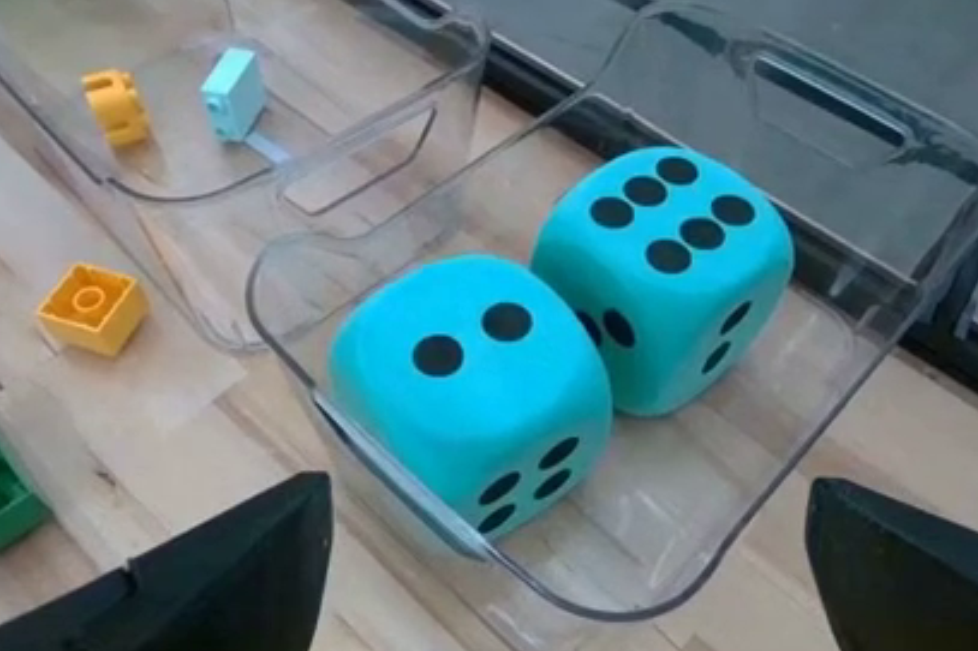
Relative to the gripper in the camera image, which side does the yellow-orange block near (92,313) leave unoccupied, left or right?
right

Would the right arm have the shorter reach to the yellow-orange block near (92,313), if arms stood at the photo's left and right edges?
no

